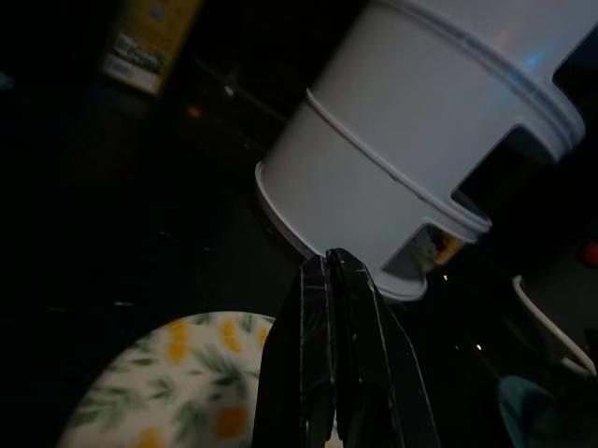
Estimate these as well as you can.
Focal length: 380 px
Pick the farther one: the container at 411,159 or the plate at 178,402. The container.
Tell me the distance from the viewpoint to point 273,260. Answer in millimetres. 319 mm.
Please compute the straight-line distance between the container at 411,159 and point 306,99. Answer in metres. 0.138 m.
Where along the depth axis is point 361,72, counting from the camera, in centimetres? 33.4 cm.
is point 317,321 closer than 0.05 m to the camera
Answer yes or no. No.
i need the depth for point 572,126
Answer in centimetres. 30.6 cm.
